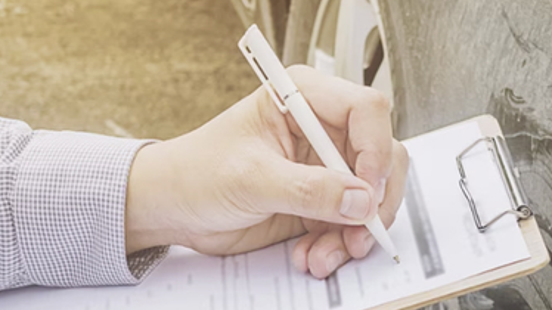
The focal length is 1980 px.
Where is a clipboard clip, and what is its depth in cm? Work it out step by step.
Location: (504, 176)
Edges: (480, 139), (505, 216)
Size in pixels = √((505 − 480)² + (216 − 139)²) = 81 px
Real size ≈ 4.0 cm
Distance = focal length × real size / size in pixels = 1980 × 4.0 / 81 = 97.8 cm
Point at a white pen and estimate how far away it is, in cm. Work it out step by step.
Location: (303, 120)
Edges: (247, 34), (397, 262)
Size in pixels = √((397 − 247)² + (262 − 34)²) = 273 px
Real size ≈ 13.2 cm
Distance = focal length × real size / size in pixels = 1980 × 13.2 / 273 = 95.7 cm
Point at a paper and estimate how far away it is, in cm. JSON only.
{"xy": [205, 303], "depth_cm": 96.4}
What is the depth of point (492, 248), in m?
0.937
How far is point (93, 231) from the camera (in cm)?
98.4
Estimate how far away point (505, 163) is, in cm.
97.3
